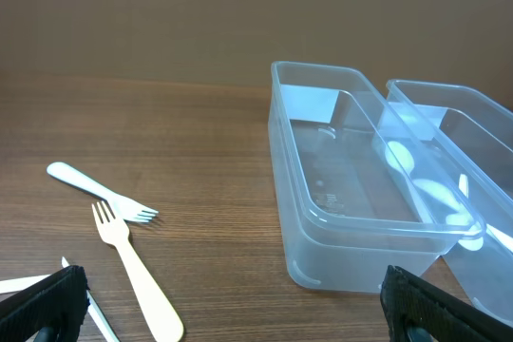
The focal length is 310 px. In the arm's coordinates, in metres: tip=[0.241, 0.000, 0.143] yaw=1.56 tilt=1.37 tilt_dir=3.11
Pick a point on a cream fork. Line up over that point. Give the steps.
Cream fork: at (161, 314)
Spot straight below the gripper: below the image
Offset right in the image: about -0.044 m
Offset up in the image: about 0.066 m
Image right, in the arm's axes = (cos(yaw), sin(yaw)) = (cos(1.56), sin(1.56)) = (0.011, 1.000)
Image up, in the arm's axes = (-sin(yaw), cos(yaw)) = (-1.000, 0.011)
Move = offset right * image right + offset up * image up = -0.044 * (0.011, 1.000) + 0.066 * (-1.000, 0.011) = (-0.066, -0.043) m
Target = tip + move = (0.241, 0.000) + (-0.066, -0.043) = (0.175, -0.043) m
Distance to move = sqrt((-0.066)^2 + (-0.043)^2) = 0.079 m
Already lined up (within 0.02 m)? 0.079 >= 0.02, so no
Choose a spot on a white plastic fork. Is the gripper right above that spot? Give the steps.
White plastic fork: at (135, 213)
Spot straight below the gripper: below the image
Offset right in the image: about -0.090 m
Offset up in the image: about 0.170 m
Image right, in the arm's axes = (cos(yaw), sin(yaw)) = (cos(1.56), sin(1.56)) = (0.011, 1.000)
Image up, in the arm's axes = (-sin(yaw), cos(yaw)) = (-1.000, 0.011)
Move = offset right * image right + offset up * image up = -0.090 * (0.011, 1.000) + 0.170 * (-1.000, 0.011) = (-0.171, -0.088) m
Target = tip + move = (0.241, 0.000) + (-0.171, -0.088) = (0.070, -0.088) m
Distance to move = sqrt((-0.171)^2 + (-0.088)^2) = 0.192 m
Lined up (within 0.02 m)? 0.192 >= 0.02, so no
